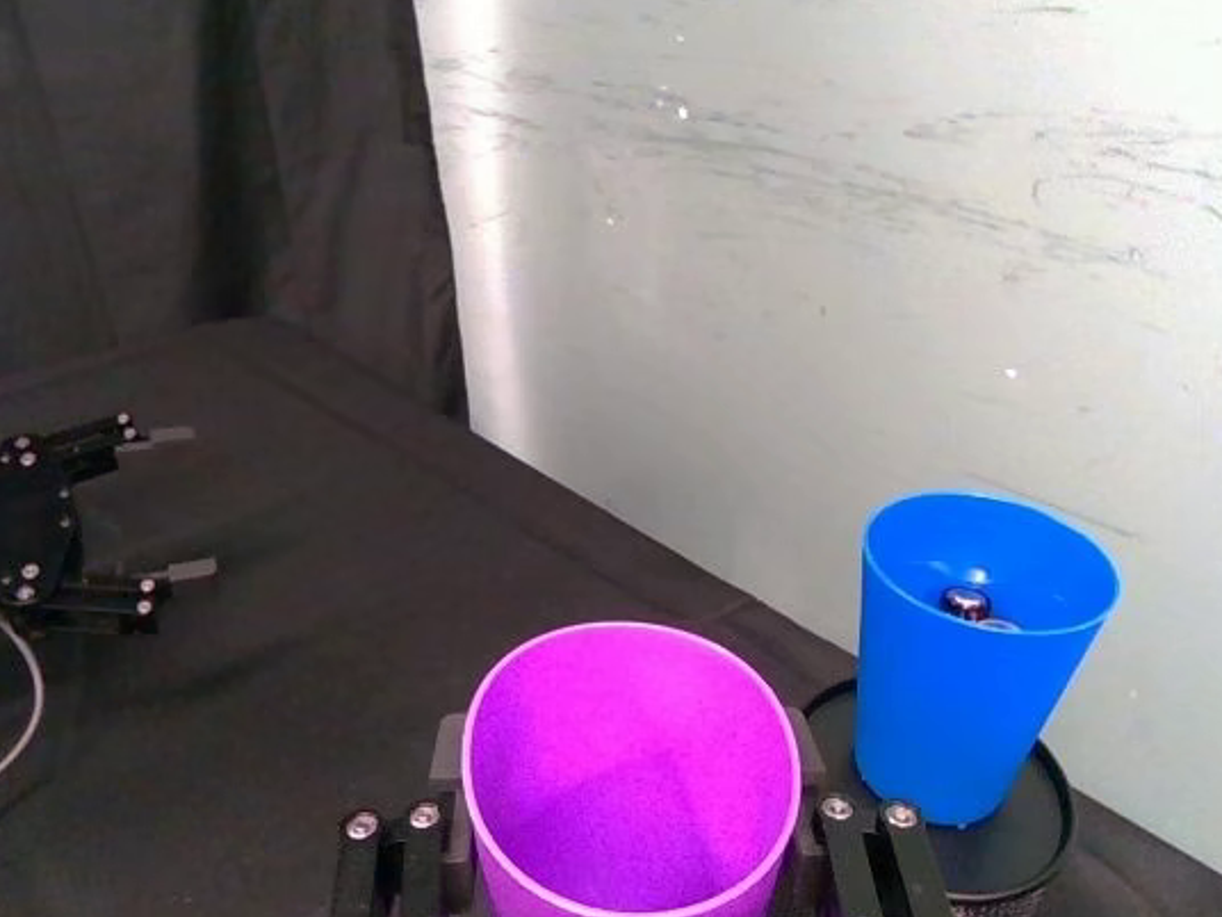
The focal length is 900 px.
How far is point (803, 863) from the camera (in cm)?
14.0
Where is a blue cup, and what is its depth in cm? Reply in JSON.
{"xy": [958, 696], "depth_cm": 22.7}
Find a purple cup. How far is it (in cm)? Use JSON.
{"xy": [630, 758], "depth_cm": 17.3}
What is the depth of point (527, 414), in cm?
112.1
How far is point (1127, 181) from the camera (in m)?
0.547
